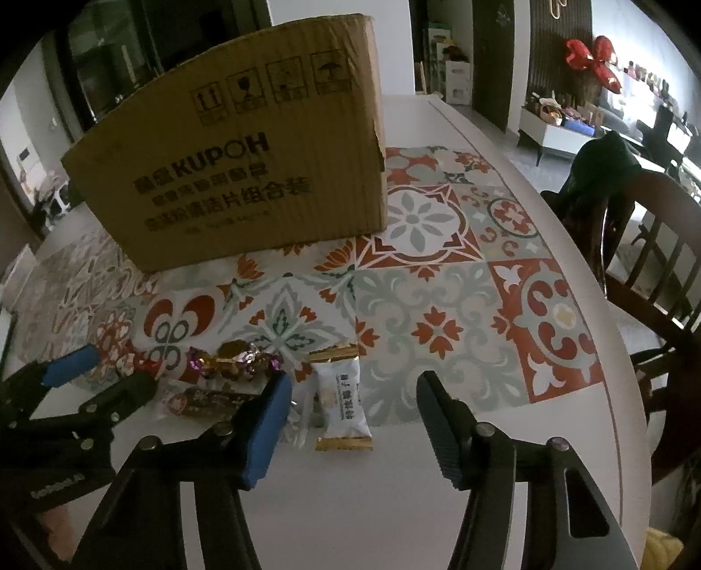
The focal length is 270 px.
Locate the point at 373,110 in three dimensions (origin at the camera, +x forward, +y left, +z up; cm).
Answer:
(12.0, -1.2, 9.0)

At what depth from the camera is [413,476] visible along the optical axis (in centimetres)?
9.9

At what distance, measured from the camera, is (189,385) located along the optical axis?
0.133 meters

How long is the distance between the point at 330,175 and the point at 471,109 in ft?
11.138

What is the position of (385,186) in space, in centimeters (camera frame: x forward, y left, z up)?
(16.4, -2.2, 6.2)

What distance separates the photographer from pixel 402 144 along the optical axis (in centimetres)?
29.3

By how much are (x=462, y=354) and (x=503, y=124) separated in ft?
9.254

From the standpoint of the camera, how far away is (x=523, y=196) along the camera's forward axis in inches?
8.26

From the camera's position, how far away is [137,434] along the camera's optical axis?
0.119m

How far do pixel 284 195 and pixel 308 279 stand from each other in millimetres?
57

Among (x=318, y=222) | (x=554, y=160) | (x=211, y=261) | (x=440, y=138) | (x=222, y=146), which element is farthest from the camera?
(x=554, y=160)

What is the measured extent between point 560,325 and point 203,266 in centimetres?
26.5

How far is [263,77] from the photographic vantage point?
3.86 inches

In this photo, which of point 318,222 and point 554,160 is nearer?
point 318,222

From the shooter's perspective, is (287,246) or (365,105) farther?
(287,246)

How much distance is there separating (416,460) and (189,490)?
0.125 metres

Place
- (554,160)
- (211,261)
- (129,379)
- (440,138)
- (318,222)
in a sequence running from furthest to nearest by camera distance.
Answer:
(554,160)
(440,138)
(211,261)
(318,222)
(129,379)

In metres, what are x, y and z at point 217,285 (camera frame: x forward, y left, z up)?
(0.188, 0.100, 0.001)

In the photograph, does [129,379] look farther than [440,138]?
No

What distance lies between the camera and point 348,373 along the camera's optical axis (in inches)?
5.11

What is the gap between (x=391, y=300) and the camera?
160 millimetres

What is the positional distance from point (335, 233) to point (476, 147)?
22.6 centimetres

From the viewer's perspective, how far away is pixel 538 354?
124mm
